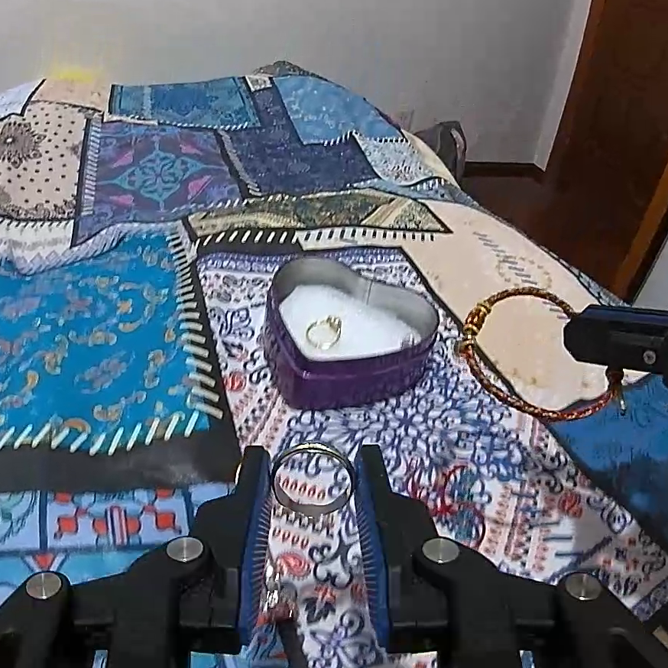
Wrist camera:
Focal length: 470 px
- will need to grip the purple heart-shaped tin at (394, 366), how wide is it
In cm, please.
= 9.3
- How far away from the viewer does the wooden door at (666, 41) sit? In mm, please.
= 1149
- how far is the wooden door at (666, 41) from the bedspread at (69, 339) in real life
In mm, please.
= 2110
